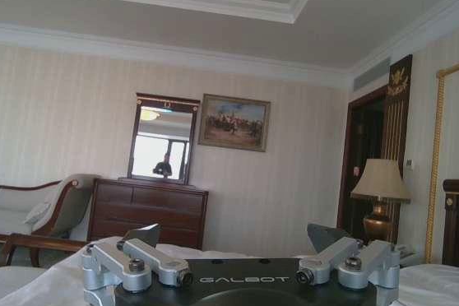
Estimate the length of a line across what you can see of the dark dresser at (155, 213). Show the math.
True size ≈ 111.1 cm
Edges: (91, 208), (204, 217)
Apparent size = √((204 - 91)² + (217 - 208)²) = 113 px
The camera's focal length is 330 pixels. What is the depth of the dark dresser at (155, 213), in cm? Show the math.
Depth = focal length × true size / apparent size = 330 × 111.1 / 113 = 324.5 cm
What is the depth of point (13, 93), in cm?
363.9
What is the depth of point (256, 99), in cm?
380.4
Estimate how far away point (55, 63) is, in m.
3.691
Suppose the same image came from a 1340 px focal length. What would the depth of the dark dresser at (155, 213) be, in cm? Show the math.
Depth = focal length × true size / apparent size = 1340 × 111.1 / 113 = 1317.5 cm
